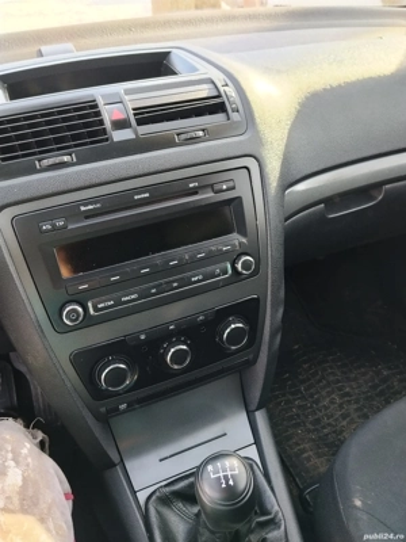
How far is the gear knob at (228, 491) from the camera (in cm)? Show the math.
Endpoints: (224, 451), (224, 531)
Physical size ≈ 7.8 cm
Size in pixels = 531 - 451 = 80 px
Focal length ≈ 450 px
Distance = focal length × physical size / size in pixels = 450 × 7.8 / 80 = 43.9 cm
